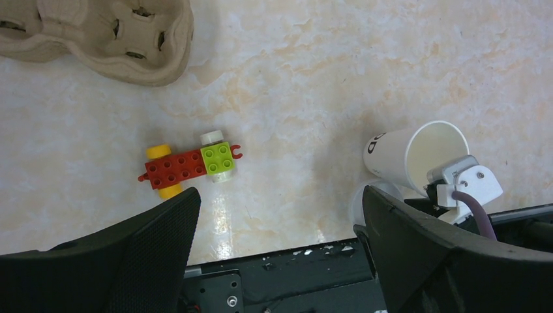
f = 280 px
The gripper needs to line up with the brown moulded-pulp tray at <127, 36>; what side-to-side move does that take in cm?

Probably 16.3 cm to the left.

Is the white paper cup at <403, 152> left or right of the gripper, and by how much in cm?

13.4 cm to the right, approximately.

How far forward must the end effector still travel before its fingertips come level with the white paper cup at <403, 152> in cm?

Around 12.0 cm forward.

